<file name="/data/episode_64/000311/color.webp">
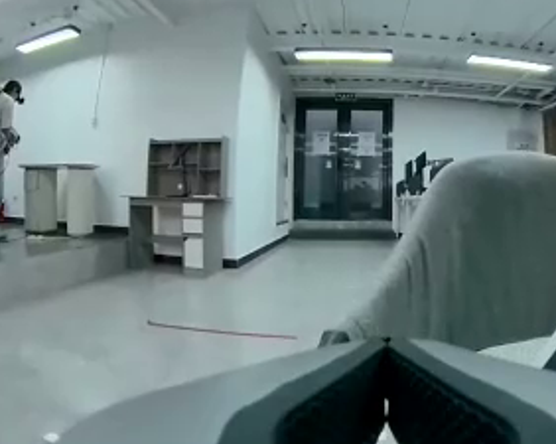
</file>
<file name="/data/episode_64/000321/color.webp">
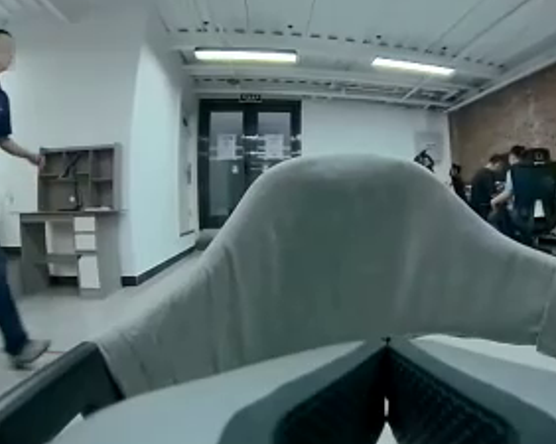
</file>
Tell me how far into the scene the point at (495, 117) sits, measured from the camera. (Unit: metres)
3.66m

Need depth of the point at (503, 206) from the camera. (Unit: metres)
2.35m

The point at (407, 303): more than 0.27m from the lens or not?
yes

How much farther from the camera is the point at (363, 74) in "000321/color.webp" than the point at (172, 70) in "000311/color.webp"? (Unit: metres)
0.91m

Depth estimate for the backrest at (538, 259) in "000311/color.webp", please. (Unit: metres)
0.29m

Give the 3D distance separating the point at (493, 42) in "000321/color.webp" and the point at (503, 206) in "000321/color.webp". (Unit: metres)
2.43m

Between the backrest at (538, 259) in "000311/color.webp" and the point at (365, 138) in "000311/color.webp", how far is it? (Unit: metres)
4.25m

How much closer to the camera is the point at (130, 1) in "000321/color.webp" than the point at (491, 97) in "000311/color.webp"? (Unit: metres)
0.82m

